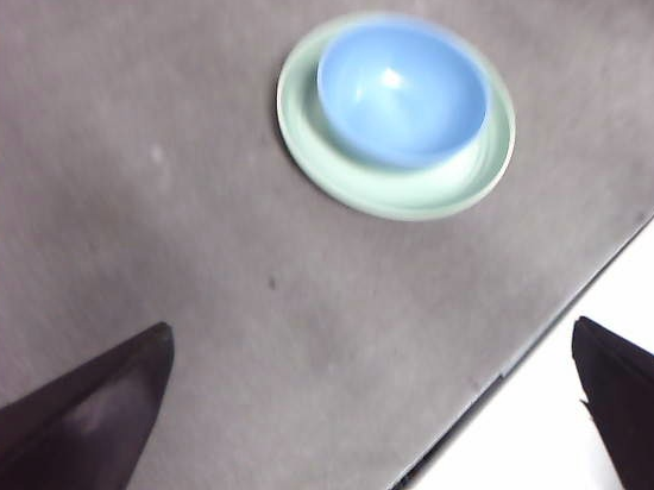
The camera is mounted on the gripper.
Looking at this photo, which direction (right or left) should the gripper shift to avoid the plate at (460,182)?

left

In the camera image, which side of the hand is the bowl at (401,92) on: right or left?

right

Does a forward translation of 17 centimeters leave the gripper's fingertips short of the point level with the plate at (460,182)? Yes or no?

yes

